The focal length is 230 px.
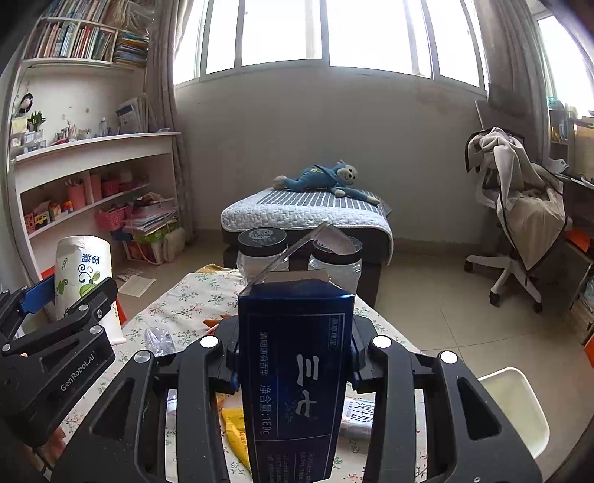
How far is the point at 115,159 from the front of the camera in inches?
28.55

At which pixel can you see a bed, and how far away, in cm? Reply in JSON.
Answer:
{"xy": [307, 219], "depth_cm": 68.0}

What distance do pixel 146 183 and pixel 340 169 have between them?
3.830ft

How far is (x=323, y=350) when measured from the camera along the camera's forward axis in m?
0.079

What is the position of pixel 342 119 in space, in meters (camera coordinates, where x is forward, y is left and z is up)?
(1.054, -0.236, 0.642)

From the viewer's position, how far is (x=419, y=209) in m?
1.170

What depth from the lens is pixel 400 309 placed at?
32.25 inches

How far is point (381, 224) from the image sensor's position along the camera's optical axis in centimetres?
63.2

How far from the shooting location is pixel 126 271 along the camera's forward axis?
1076 mm

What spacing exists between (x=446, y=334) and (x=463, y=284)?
0.423 metres

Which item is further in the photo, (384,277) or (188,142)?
(188,142)

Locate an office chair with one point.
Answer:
[508, 266]

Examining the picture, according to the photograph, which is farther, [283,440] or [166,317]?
[166,317]

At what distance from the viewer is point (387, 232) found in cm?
62.4

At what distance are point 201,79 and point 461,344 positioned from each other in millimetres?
1844

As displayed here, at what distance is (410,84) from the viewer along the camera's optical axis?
0.904 metres

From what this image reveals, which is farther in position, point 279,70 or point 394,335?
point 279,70

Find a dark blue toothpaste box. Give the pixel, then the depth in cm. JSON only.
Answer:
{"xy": [295, 368], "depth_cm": 7.7}

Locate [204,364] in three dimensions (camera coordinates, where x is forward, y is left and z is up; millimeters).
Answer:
(66, 32, -41)

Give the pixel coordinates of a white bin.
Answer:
[515, 405]

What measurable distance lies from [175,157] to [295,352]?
142.8 cm
